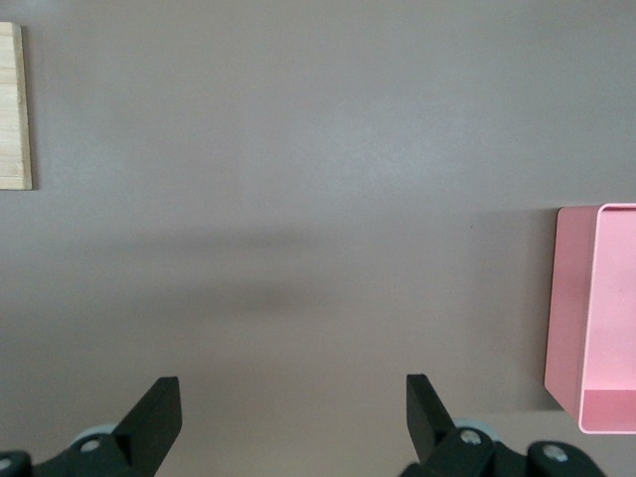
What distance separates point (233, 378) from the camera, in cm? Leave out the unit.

62.8

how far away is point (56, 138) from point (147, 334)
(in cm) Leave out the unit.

33.4

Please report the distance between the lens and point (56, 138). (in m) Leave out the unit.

0.583

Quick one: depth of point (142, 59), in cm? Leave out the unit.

56.9

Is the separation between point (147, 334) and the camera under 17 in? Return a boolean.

false

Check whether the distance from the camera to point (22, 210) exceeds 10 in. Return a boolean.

true

